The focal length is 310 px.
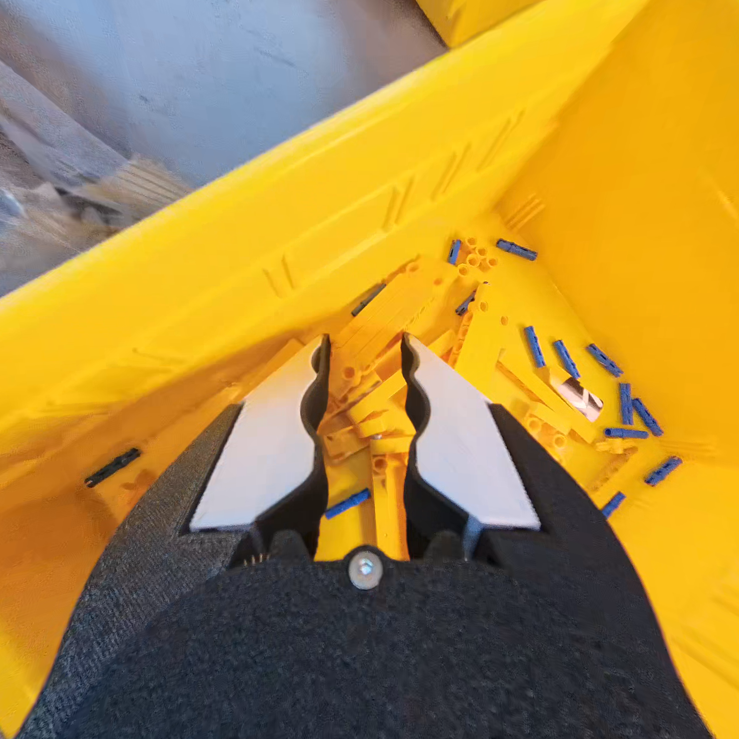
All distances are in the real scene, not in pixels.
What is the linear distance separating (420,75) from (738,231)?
0.12 meters

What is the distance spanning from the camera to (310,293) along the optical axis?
11.9 centimetres

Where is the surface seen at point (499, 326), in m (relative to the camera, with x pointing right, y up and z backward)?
(0.070, 0.023, -0.166)

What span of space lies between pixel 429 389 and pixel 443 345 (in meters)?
0.07

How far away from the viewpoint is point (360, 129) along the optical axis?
65mm

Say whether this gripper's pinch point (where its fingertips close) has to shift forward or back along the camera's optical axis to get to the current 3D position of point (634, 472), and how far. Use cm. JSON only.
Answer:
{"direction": "forward", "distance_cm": 2.3}

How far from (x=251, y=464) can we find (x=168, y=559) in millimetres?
23

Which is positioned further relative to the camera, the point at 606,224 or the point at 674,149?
the point at 606,224

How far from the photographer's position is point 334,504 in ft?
0.51

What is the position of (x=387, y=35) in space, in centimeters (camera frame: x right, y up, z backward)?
(1.0, 19.5, -18.1)

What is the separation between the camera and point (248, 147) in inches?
6.57

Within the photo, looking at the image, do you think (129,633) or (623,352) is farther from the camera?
(623,352)

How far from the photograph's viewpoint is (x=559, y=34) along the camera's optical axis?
79 millimetres

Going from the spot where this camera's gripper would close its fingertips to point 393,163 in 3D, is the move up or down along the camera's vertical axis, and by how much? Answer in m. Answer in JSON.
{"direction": "up", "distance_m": 0.039}

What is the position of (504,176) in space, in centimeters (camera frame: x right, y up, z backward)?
(6.3, 9.0, -14.5)

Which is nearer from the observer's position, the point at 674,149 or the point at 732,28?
the point at 732,28

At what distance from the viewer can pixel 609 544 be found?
0.194ft

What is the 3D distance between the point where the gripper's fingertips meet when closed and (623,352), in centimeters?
13.8

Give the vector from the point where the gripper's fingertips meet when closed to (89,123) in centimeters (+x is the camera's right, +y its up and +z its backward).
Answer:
(-14.3, 11.1, -0.5)

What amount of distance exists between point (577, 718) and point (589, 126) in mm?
174

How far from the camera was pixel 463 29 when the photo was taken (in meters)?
0.17

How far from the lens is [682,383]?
0.15 m

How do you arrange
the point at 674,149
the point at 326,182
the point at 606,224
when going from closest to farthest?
the point at 326,182, the point at 674,149, the point at 606,224

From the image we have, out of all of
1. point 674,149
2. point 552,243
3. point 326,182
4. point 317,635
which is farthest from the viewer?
point 552,243

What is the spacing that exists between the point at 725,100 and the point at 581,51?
1.81 inches

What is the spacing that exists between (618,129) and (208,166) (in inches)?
7.30

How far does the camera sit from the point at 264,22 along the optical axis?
0.567 ft
